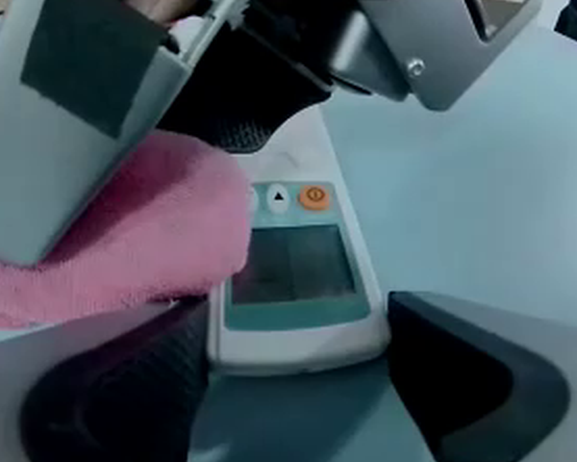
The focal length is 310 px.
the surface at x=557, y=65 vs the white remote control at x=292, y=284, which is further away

the surface at x=557, y=65

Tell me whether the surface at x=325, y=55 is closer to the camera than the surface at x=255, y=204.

yes

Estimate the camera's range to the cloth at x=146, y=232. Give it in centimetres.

10.4 centimeters

